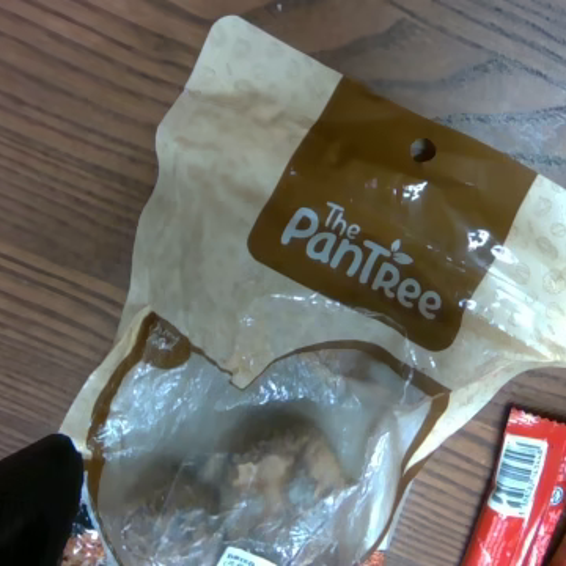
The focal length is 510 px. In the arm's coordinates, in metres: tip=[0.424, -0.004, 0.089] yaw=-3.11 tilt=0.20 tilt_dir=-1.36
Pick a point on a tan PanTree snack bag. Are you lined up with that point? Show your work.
Tan PanTree snack bag: at (373, 269)
Going straight down, the gripper lands at: (345, 337)
Error right in the image ≈ 0.008 m
Error up in the image ≈ 0.022 m
Image right, in the arm's axes = (cos(yaw), sin(yaw)) = (cos(-3.11), sin(-3.11)) = (-1.000, -0.032)
Image up, in the arm's axes = (-sin(yaw), cos(yaw)) = (0.032, -1.000)
Move = error right · image right + error up · image up = 0.008 · (-1.000, -0.032) + 0.022 · (0.032, -1.000) = (-0.007, -0.022) m
New position = tip + move = (0.424, -0.004) + (-0.007, -0.022) = (0.417, -0.026) m
Length of the move = √((-0.007)² + (-0.022)²) = 0.023 m
Lined up (within 0.02 m)? 0.023 ≥ 0.02, so no
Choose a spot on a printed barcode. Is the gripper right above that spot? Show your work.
Printed barcode: at (522, 455)
Going straight down, the gripper lands at: (345, 337)
Error right in the image ≈ 0.065 m
Error up in the image ≈ -0.052 m
Image right, in the arm's axes = (cos(yaw), sin(yaw)) = (cos(-3.11), sin(-3.11)) = (-1.000, -0.032)
Image up, in the arm's axes = (-sin(yaw), cos(yaw)) = (0.032, -1.000)
Move = error right · image right + error up · image up = 0.065 · (-1.000, -0.032) + (-0.052) · (0.032, -1.000) = (-0.067, 0.050) m
New position = tip + move = (0.424, -0.004) + (-0.067, 0.050) = (0.357, 0.046) m
Length of the move = √((-0.067)² + 0.050²) = 0.084 m
Lined up (within 0.02 m)? 0.084 ≥ 0.02, so no
